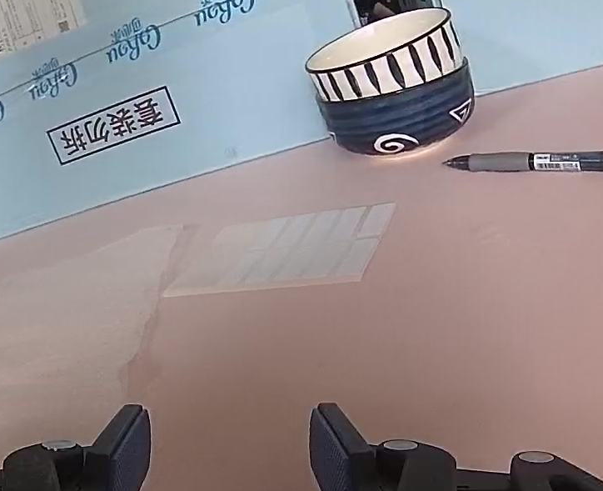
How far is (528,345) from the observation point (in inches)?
8.23

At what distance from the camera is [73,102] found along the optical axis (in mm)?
532

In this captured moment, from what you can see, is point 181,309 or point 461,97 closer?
point 181,309

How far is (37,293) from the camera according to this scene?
41.3cm

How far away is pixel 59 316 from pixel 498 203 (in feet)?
0.867

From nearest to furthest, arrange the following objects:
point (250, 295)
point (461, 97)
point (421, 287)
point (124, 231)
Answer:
point (421, 287) < point (250, 295) < point (461, 97) < point (124, 231)

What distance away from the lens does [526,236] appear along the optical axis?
0.909ft

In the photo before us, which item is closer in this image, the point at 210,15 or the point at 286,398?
the point at 286,398

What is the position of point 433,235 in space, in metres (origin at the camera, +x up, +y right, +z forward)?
(0.005, 0.066, 0.305)

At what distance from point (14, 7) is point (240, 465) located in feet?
1.566

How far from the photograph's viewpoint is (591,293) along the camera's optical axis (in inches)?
8.75

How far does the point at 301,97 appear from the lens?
517 millimetres

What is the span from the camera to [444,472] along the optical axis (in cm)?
8.7

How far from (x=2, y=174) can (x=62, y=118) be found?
93 mm

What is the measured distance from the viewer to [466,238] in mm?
292

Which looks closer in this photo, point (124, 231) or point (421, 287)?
point (421, 287)

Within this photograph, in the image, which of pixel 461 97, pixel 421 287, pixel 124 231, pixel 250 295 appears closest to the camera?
pixel 421 287

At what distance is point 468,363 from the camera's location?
0.694 feet

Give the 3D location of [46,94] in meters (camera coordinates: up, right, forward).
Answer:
(0.142, -0.232, 0.529)

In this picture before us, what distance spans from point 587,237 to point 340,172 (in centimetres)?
21.0

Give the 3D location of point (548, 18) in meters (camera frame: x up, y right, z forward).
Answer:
(0.193, 0.216, 0.480)

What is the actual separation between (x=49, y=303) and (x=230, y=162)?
221mm

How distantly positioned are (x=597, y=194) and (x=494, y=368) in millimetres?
139
